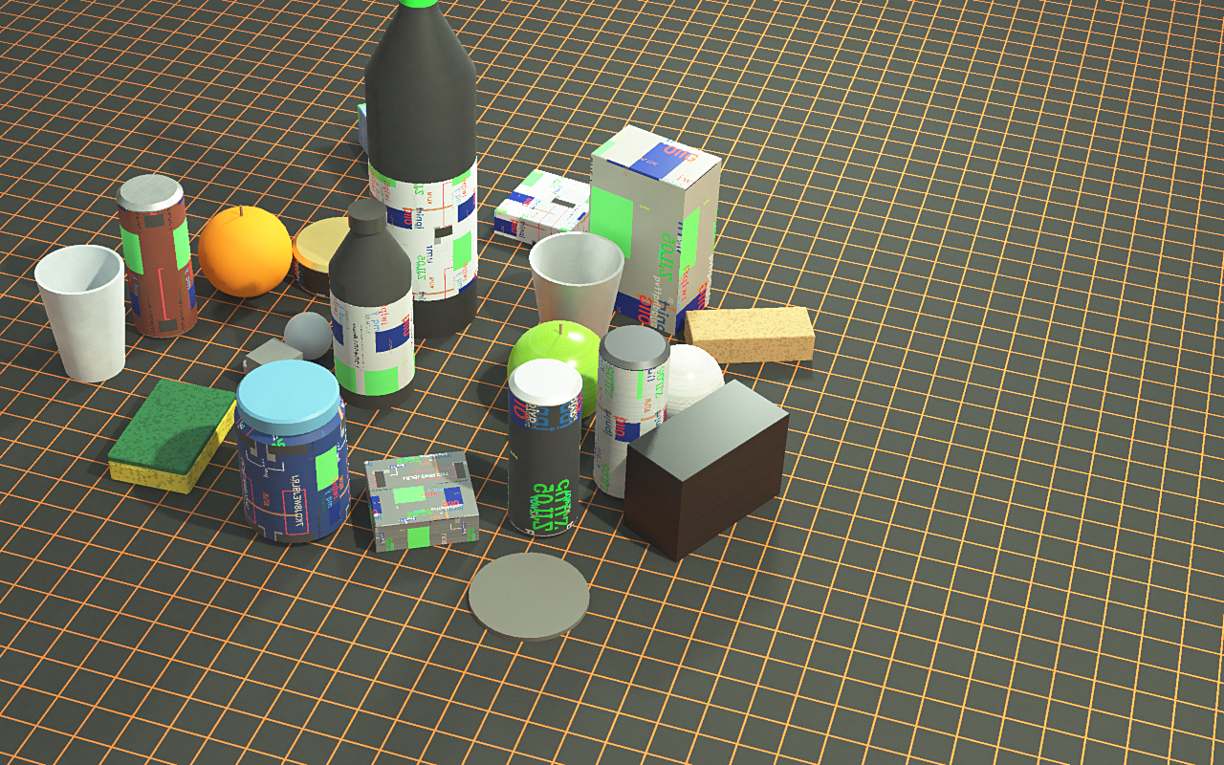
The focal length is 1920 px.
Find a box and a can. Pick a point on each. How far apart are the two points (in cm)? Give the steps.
Box: pixel (657, 223), depth ~ 158.7 cm
Can: pixel (544, 447), depth ~ 138.1 cm
Gap in the image plane ~ 19.7 cm
Depth gap = 158.7 - 138.1 = 20.6 cm
Total distance = sqrt(gap in the image plane**2 + depth gap**2) = sqrt(19.7**2 + 20.6**2) = 28.5 cm
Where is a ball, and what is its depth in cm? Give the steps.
Pixel: (309, 335)
Opposite edges: (291, 318), (327, 350)
Size in the image = sqrt((327 - 291)**2 + (350 - 318)**2) = 48 px
Real size ~ 3.9 cm
Depth = focal length * real size / size in the image = 1920 * 3.9 / 48 = 156.0 cm
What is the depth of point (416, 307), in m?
1.607
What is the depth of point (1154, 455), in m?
1.543
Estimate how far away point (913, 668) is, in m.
1.350
